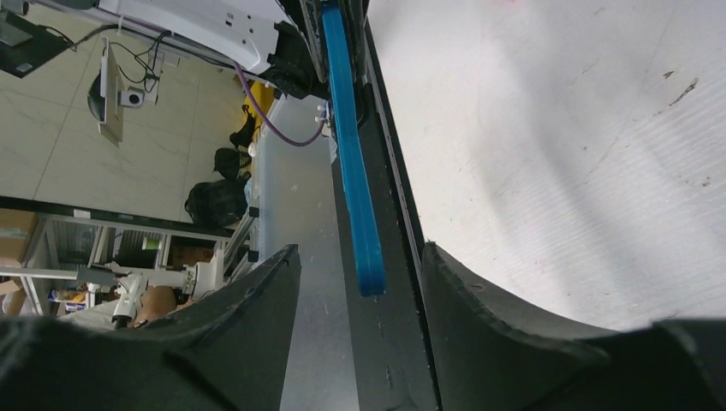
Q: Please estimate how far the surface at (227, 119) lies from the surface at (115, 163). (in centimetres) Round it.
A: I get 98 centimeters.
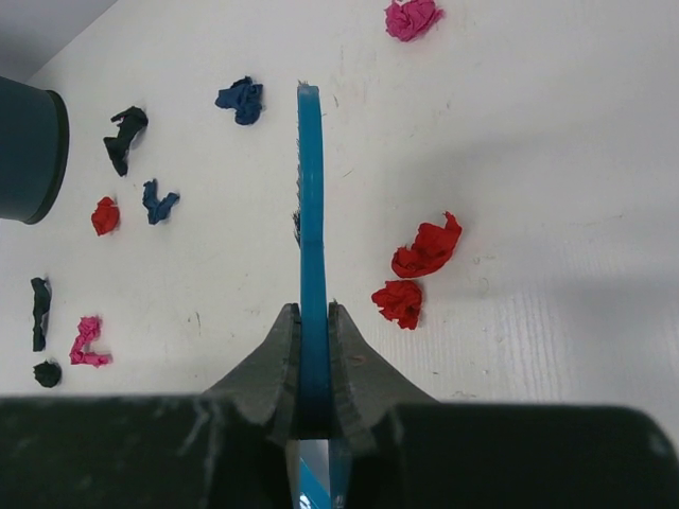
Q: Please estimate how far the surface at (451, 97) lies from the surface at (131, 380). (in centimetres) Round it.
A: I get 48 centimeters.
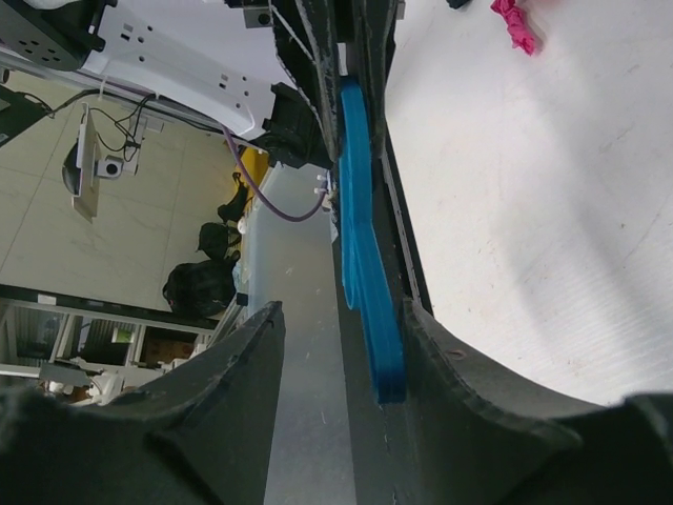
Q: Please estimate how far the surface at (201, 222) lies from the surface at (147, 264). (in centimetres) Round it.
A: I get 50 centimeters.
